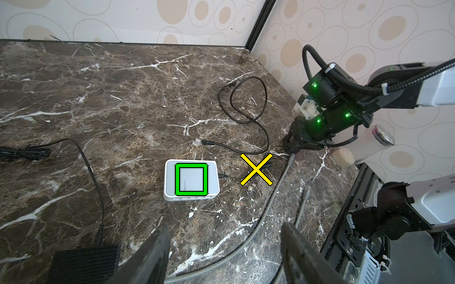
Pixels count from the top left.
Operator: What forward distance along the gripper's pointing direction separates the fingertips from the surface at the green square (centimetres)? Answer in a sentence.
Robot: Moving straight along its axis, the tool tip reaches the level of the surface at the green square after 18.2cm.
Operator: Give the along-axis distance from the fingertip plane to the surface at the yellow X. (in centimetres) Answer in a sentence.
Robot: Measured along the approach axis, the fingertips are short of the surface at the yellow X by 26.9cm.
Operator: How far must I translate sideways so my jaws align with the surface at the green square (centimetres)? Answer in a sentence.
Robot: To be in line with the surface at the green square, the fingertips should slide 6.2cm left.
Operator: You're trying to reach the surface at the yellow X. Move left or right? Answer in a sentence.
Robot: Relative to my fingers, the surface at the yellow X is on my right.
